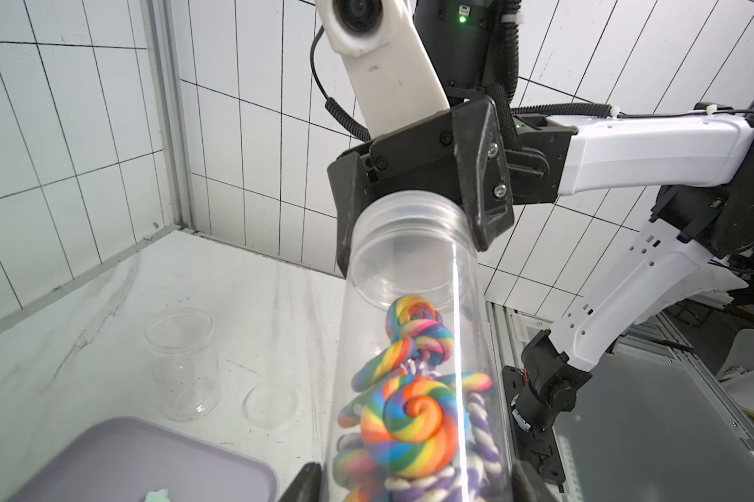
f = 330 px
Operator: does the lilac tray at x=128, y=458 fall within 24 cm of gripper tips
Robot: no
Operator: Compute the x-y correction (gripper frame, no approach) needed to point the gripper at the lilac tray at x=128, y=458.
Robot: left: 30.4 cm; down: 21.8 cm
